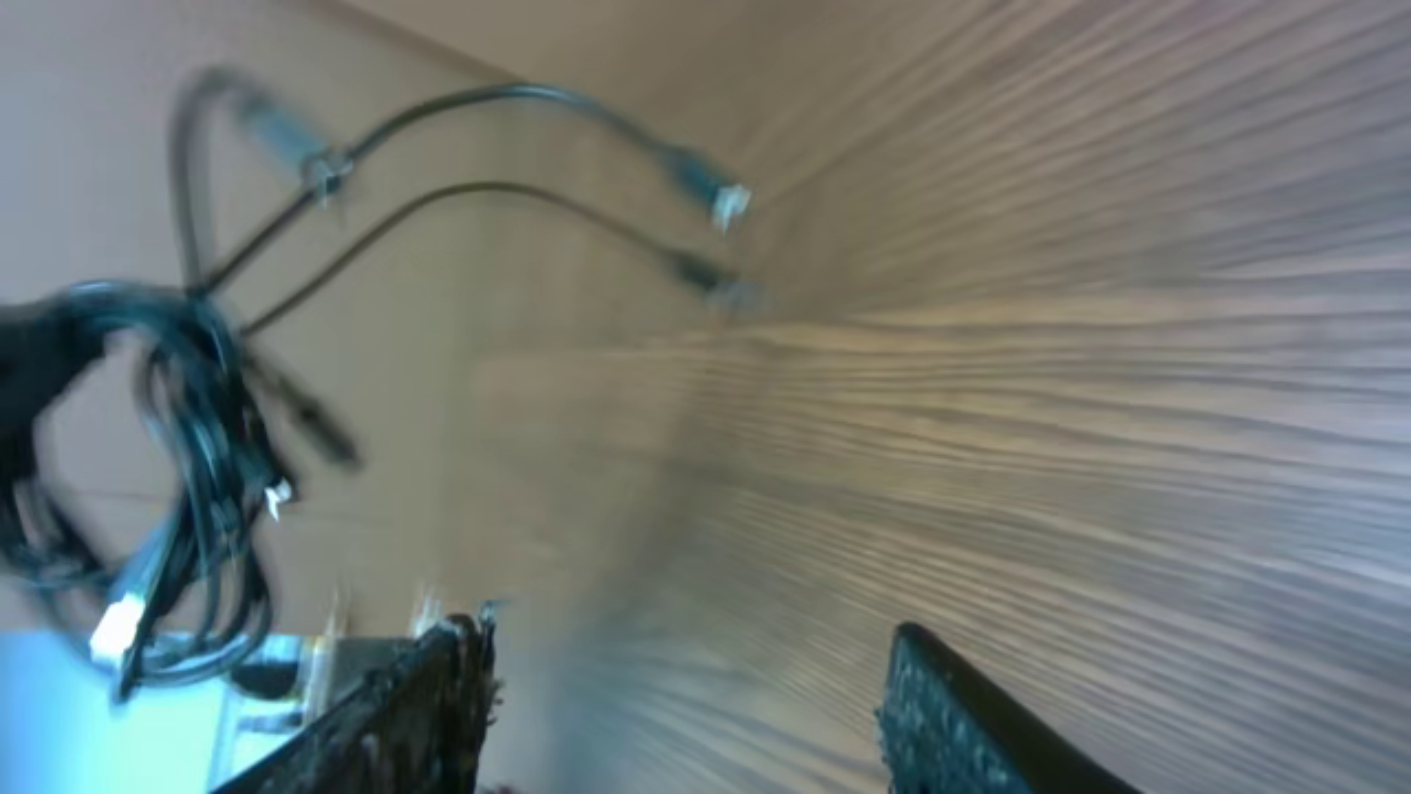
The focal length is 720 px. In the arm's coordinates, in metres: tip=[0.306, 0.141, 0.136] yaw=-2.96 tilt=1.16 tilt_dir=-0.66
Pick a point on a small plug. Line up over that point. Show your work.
Small plug: pixel (702, 179)
Spot straight below the gripper: (1213, 647)
Gap right in the picture ≈ -0.243 m
Gap up in the picture ≈ 0.278 m
Picture right, in the arm's axes = (cos(yaw), sin(yaw)) = (cos(-2.96), sin(-2.96)) = (-0.984, -0.181)
Picture up, in the arm's axes = (-sin(yaw), cos(yaw)) = (0.181, -0.984)
Move = gap right × picture right + gap up × picture up = -0.243 × (-0.984, -0.181) + 0.278 × (0.181, -0.984) = (0.289, -0.230) m
Target = tip + move = (0.306, 0.141) + (0.289, -0.230) = (0.595, -0.089) m
Length of the move = √(0.289² + (-0.230)²) = 0.369 m
Lined up before moving (within 0.02 m)? 0.369 ≥ 0.02, so no
